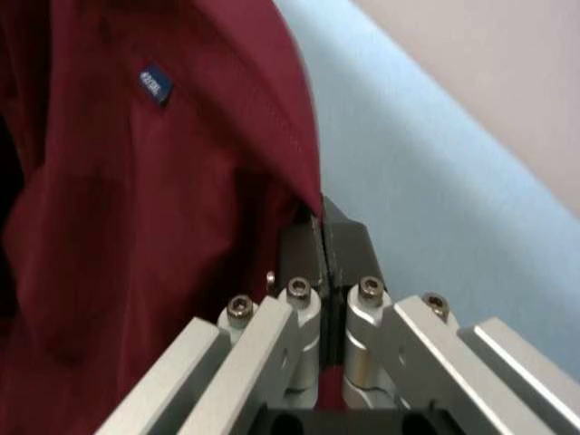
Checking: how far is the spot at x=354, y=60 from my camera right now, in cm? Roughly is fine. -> approx. 45 centimetres
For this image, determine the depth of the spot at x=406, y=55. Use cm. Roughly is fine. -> approx. 50 centimetres
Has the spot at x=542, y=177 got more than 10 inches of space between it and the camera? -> yep
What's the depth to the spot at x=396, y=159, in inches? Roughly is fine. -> approx. 17 inches
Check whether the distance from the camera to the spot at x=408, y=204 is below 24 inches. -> yep
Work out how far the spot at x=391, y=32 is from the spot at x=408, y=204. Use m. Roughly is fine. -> approx. 0.24 metres
